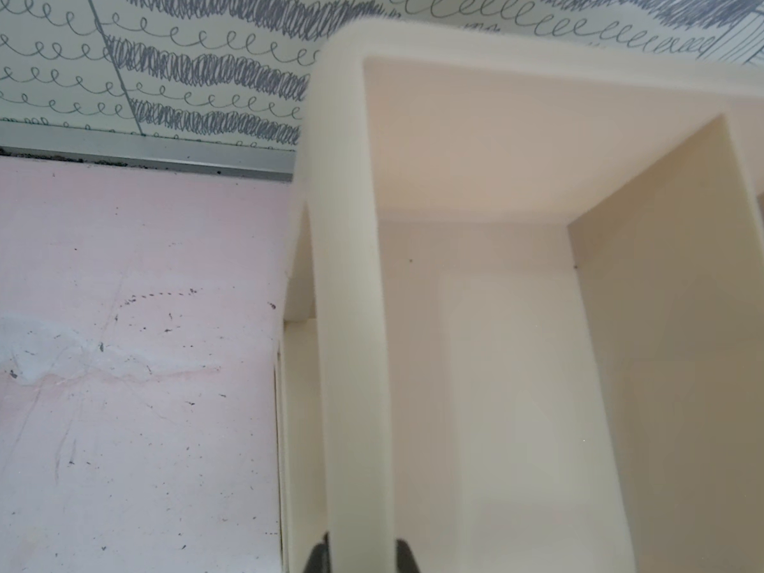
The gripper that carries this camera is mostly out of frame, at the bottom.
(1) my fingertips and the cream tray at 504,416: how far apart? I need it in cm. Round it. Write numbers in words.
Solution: Five centimetres.
